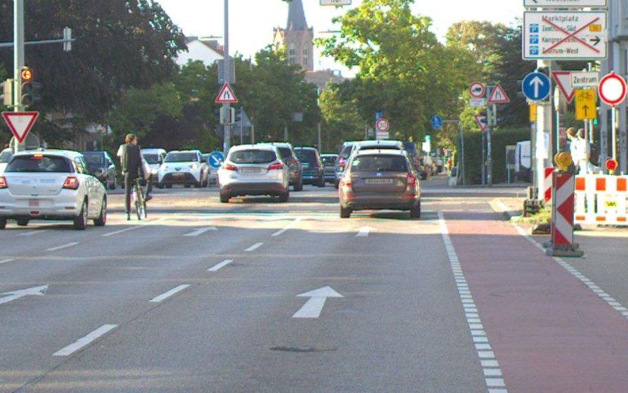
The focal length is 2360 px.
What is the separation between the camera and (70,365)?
650 inches

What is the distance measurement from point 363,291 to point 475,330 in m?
5.33

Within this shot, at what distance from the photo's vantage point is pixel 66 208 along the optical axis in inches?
1722

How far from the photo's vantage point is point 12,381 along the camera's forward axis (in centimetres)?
1540

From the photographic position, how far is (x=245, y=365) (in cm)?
1657

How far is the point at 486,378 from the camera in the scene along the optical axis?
15.6m

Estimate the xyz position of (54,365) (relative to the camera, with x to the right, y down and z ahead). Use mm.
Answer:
(-1797, 1162, 16459)

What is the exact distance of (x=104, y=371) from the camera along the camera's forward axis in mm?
15984

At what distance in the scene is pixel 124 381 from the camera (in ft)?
50.7

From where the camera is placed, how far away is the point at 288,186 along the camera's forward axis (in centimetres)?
6078

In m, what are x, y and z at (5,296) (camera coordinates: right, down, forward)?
(-3.11, 1.00, 23.91)

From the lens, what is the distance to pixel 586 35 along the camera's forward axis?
54144 millimetres

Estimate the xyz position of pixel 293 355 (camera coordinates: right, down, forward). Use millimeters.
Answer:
(-148, 1155, 17343)
